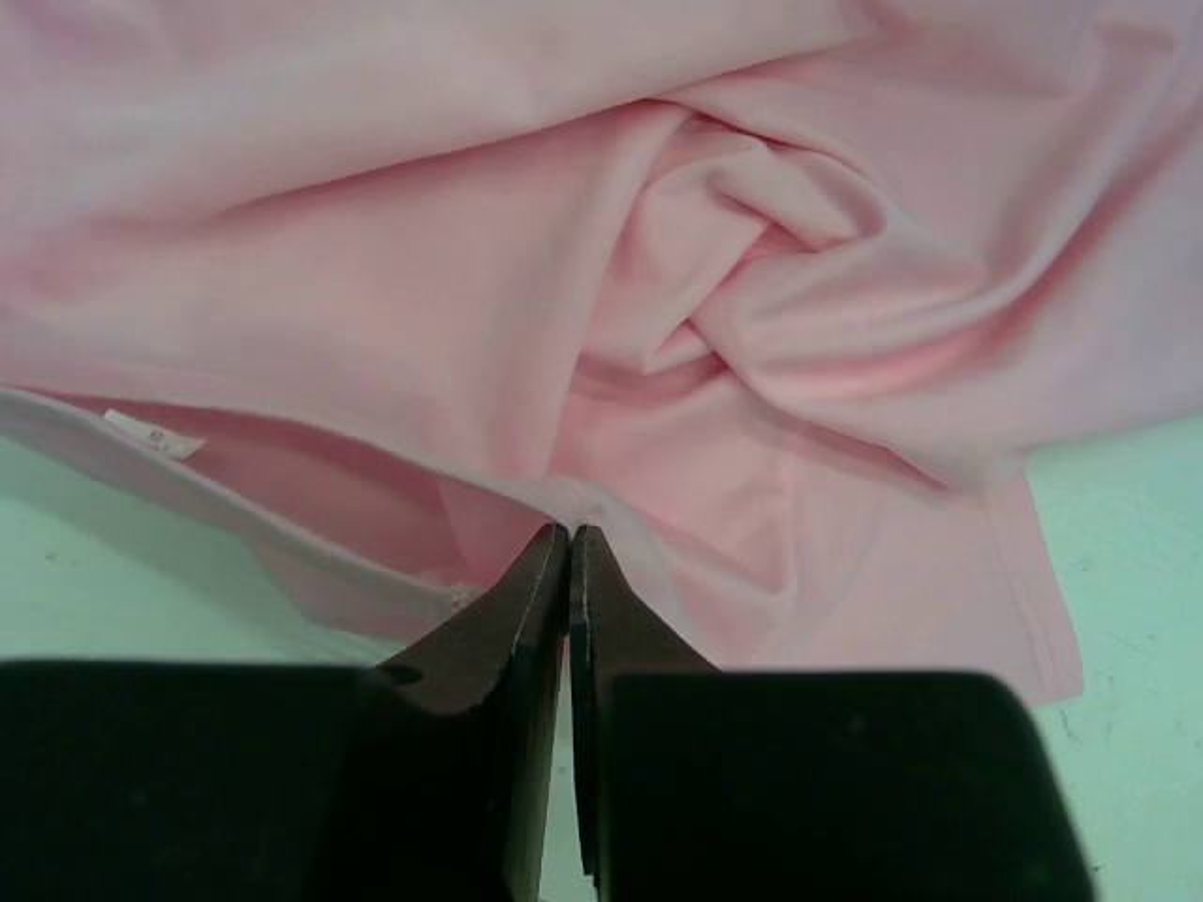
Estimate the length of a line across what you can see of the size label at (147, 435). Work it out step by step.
Physical size ~ 2.6 cm
Opposite edges: (108, 422), (193, 450)
Apparent size = sqrt((193 - 108)**2 + (450 - 422)**2) = 89 px
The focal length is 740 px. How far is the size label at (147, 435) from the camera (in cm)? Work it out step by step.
Depth = focal length * physical size / apparent size = 740 * 2.6 / 89 = 21.6 cm
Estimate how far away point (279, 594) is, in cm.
22.9
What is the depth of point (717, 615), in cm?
24.4
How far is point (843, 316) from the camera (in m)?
0.250
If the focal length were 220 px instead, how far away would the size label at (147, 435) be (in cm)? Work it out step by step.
Depth = focal length * physical size / apparent size = 220 * 2.6 / 89 = 6.4 cm
